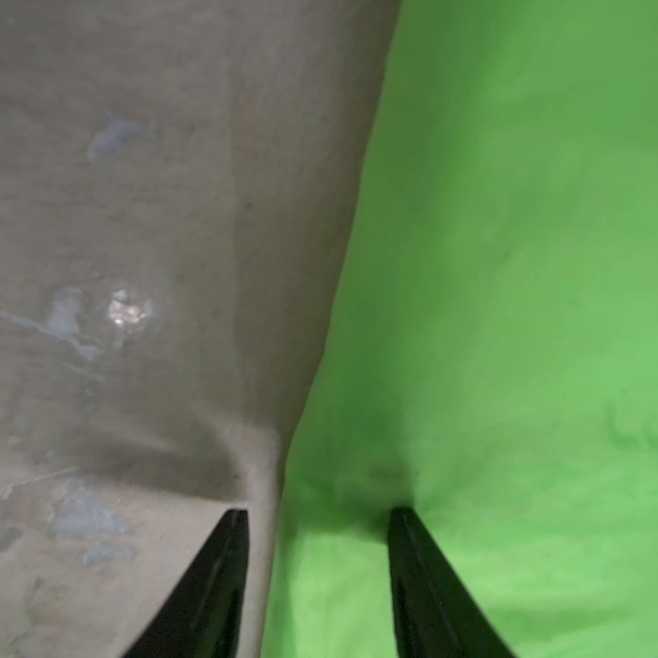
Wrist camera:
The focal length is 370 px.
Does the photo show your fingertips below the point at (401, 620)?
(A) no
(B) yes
A
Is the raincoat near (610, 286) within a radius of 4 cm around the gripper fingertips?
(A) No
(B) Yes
A
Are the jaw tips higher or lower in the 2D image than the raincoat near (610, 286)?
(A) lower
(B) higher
A
